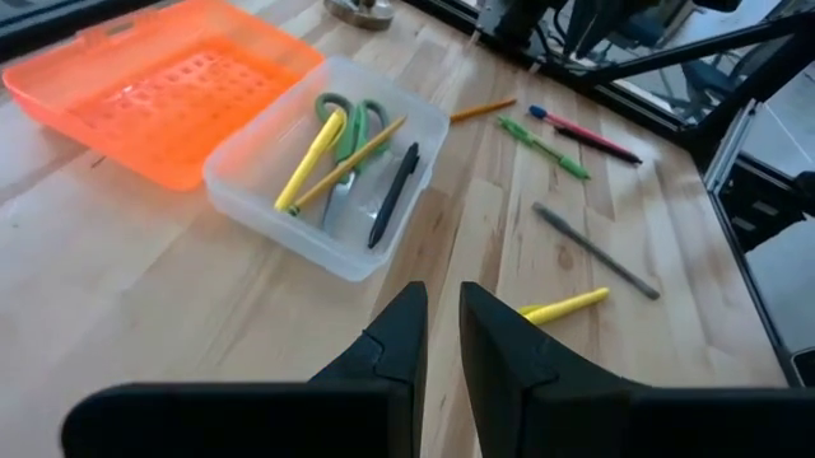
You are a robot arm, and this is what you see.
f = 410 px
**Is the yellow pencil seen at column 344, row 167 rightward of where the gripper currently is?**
no

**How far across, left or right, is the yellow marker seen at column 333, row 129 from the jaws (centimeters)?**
left: 7.7 cm

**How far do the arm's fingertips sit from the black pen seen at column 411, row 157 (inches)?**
11.5 in

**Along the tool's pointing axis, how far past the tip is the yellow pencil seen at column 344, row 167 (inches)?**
9.2 in

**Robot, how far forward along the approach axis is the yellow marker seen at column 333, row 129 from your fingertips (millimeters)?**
264 mm

